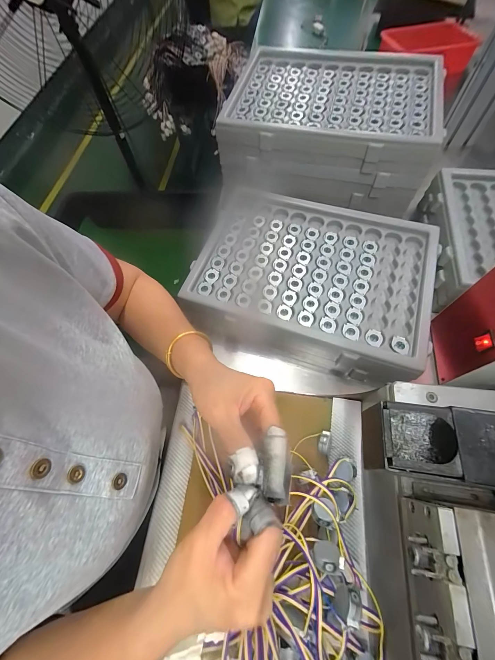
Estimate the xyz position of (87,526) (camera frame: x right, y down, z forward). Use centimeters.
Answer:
(-11.3, 13.9, 19.0)

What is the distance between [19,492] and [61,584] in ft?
0.23

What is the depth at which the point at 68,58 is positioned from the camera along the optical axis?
795 mm

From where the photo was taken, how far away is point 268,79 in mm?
587

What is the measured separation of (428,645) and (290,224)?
0.54 meters

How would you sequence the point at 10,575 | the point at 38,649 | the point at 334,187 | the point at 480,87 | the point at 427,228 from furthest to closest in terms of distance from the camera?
1. the point at 480,87
2. the point at 334,187
3. the point at 427,228
4. the point at 38,649
5. the point at 10,575

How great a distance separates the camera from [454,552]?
181 millimetres

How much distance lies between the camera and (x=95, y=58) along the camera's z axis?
0.83 metres

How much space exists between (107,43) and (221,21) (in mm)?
1592

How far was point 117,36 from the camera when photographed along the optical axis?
28.84 inches

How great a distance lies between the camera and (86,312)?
0.23 metres

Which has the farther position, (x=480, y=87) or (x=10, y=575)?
(x=480, y=87)

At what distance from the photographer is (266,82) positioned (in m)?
0.58

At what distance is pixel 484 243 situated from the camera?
1.597 ft

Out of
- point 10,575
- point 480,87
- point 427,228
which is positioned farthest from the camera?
point 480,87

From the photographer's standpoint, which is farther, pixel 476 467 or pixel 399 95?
pixel 399 95

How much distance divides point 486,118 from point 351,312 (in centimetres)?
69.7

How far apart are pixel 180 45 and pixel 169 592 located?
6.737 feet

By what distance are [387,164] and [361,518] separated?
0.56 meters

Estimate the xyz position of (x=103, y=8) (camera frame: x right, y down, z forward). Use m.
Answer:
(-0.371, -0.831, 0.695)

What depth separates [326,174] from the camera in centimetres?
53.6

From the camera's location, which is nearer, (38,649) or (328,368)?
(38,649)

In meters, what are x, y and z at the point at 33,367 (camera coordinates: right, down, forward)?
(-0.144, 0.025, 0.181)
